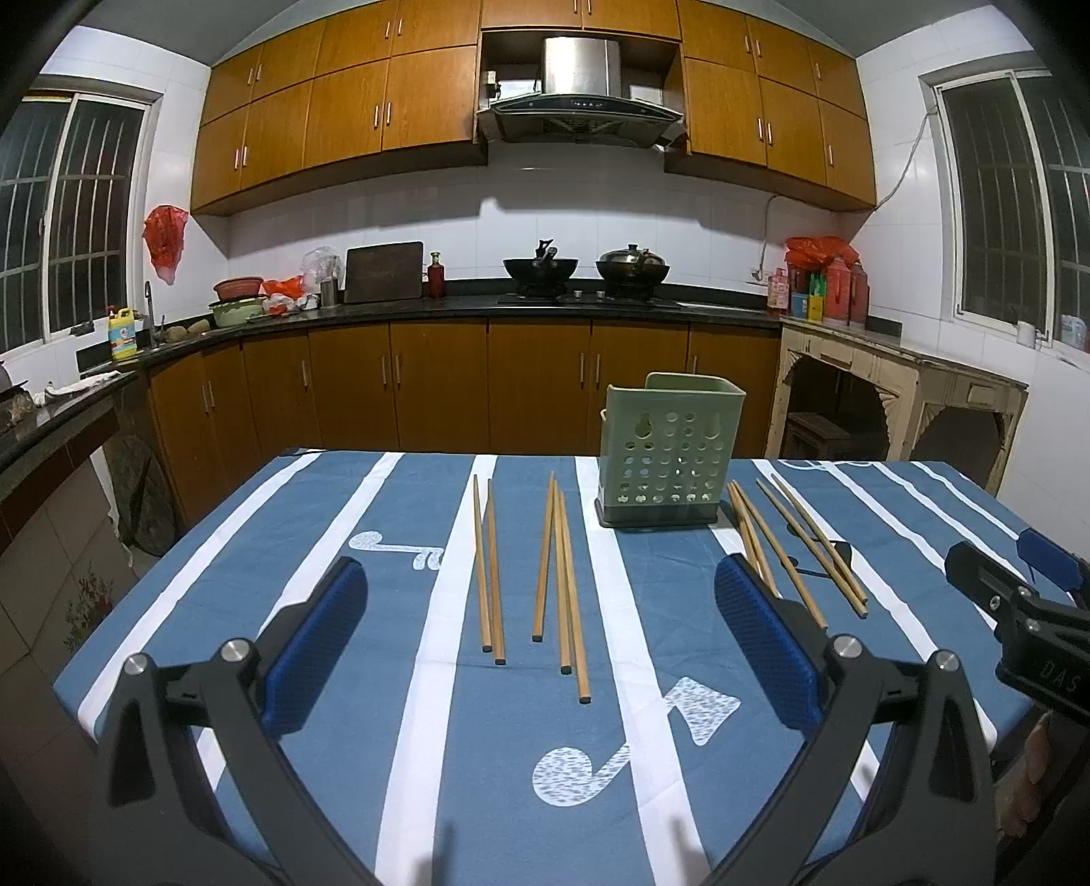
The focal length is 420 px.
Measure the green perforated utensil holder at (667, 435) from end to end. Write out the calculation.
True span: about 15.7 cm
Edges: (664, 525), (676, 373)
Span in the image = sqrt((676 - 664)^2 + (525 - 373)^2) = 152 px
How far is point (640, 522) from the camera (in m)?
0.411
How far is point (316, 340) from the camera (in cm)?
147.6
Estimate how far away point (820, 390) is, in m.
1.510
